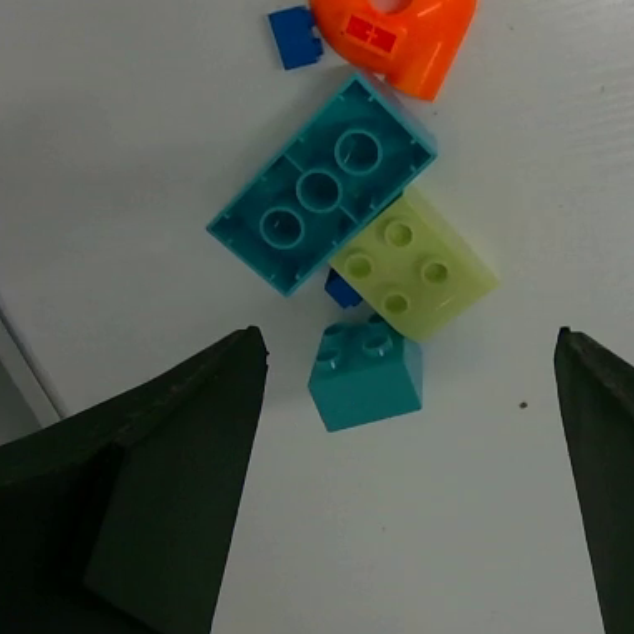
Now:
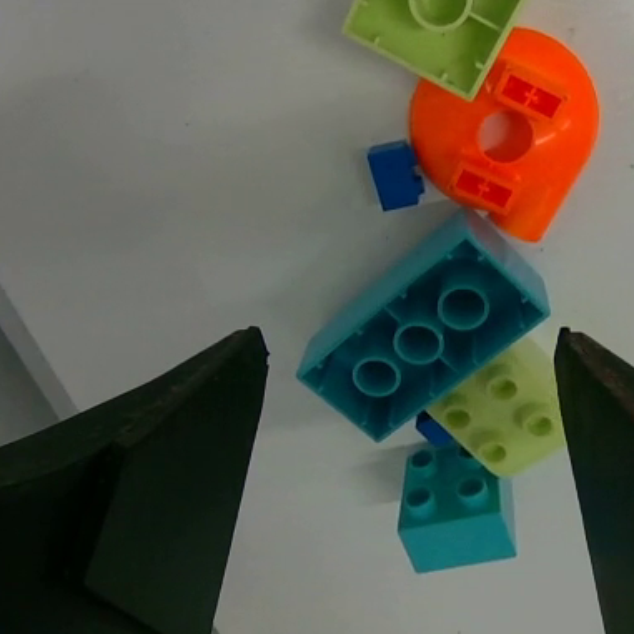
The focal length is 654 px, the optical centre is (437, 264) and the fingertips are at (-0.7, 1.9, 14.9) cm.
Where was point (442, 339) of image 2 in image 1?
[341, 186]
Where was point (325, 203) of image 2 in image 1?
[233, 69]
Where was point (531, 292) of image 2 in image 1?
[420, 135]
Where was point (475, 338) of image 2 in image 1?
[371, 184]
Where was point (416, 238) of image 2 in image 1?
[318, 100]
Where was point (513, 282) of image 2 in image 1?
[401, 123]
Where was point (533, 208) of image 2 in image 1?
[422, 65]
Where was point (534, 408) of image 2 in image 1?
[430, 257]
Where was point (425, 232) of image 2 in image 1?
[326, 94]
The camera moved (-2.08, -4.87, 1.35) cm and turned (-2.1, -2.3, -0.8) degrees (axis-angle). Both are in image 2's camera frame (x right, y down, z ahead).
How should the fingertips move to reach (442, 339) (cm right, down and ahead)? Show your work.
Same point in image 1: (341, 186)
Lens distortion: small
Without the rotation = (341, 186) rotated by (2.1, 2.3, 0.8) degrees = (369, 161)
Parallax in y = 161 − 339 = -178 px
Pixels from centre = 161 − 264 = -103 px
Depth = (focal length × move down − pixels from centre × move ahead) ÷ parallax = (654 × (-4.87) − (-103) × 1.35) ÷ (-178) = (-3184.98 − (-139.05)) ÷ (-178) = -3045.93 ÷ (-178) = 17.1 cm
Right of the camera = (x − centre x) × depth ÷ focal length = (442 − 437) × 17.1 ÷ 654 = 0.1 cm
Down from the camera = (y − centre y) × depth ÷ focal length = (339 − 264) × 17.1 ÷ 654 = 2.0 cm
From the fingertips = (right, down, depth) − fingertips = (0.1, 2.0, 17.1) − (-0.7, 1.9, 14.9) = (0.8, 0.1, 2.2) cm
Is that point where the fingertips would close? maybe
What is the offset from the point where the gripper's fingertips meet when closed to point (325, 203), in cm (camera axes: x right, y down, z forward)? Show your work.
Same point in image 1: (233, 69)
Lens distortion: small
Without the rotation = (233, 69) rotated by (2.1, 2.3, 0.8) degrees = (262, 42)
Parallax in y = 42 − 203 = -161 px
Pixels from centre = 42 − 264 = -222 px
Depth = (focal length × move down − pixels from centre × move ahead) ÷ parallax = (654 × (-4.87) − (-222) × 1.35) ÷ (-161) = (-3184.98 − (-299.7)) ÷ (-161) = -2885.28 ÷ (-161) = 17.9 cm
Right of the camera = (x − centre x) × depth ÷ focal length = (325 − 437) × 17.9 ÷ 654 = -3.1 cm
Down from the camera = (y − centre y) × depth ÷ focal length = (203 − 264) × 17.9 ÷ 654 = -1.7 cm
From the fingertips = (right, down, depth) − fingertips = (-3.1, -1.7, 17.9) − (-0.7, 1.9, 14.9) = (-2.4, -3.6, 3.0) cm
Is that point where the fingertips would close? no
